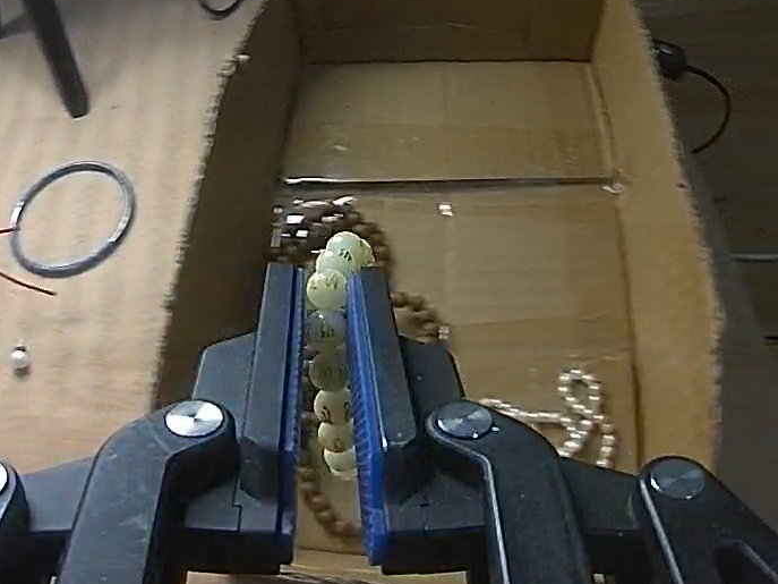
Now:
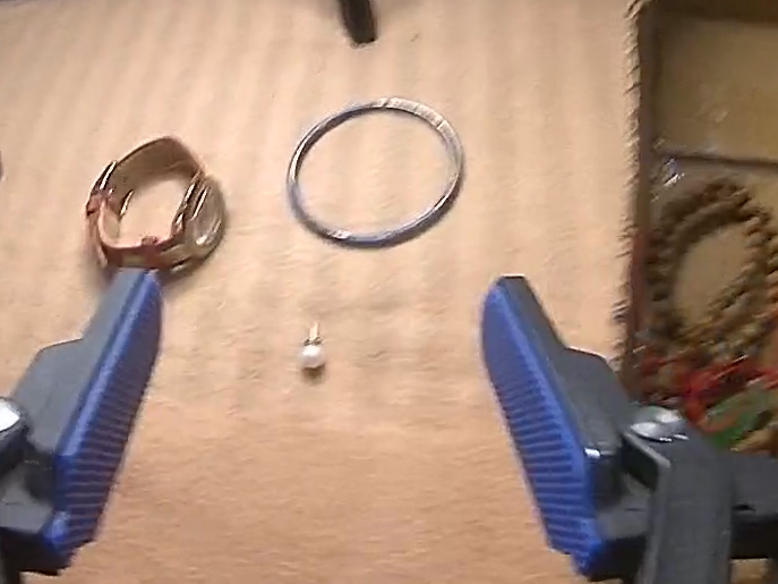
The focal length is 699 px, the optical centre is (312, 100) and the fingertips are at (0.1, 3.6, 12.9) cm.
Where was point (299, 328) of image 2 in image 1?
[13, 340]
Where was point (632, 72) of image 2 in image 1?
[208, 126]
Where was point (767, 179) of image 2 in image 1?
[391, 197]
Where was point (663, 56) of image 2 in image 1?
[297, 103]
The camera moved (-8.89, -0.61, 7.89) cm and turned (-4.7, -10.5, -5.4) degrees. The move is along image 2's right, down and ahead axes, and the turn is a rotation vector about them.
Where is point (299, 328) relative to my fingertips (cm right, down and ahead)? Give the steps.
In image 1: (13, 340)
Lens distortion: too large to triangulate
Depth ≈ 24.7 cm
Right of the camera ≈ -0.5 cm
Down from the camera ≈ 8.4 cm
Offset = (right, down, depth) - fingertips = (-0.5, 8.4, 24.7) - (0.1, 3.6, 12.9) = (-0.6, 4.8, 11.8) cm
Would the fingertips close on that exact spot? no
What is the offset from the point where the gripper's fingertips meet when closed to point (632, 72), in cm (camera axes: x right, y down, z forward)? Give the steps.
In image 1: (208, 126)
Lens distortion: too large to triangulate
Depth ≈ 20.3 cm
Right of the camera ≈ 10.1 cm
Down from the camera ≈ -0.9 cm
Offset = (right, down, depth) - fingertips = (10.1, -0.9, 20.3) - (0.1, 3.6, 12.9) = (10.0, -4.5, 7.4) cm
Would the fingertips close on that exact spot? no
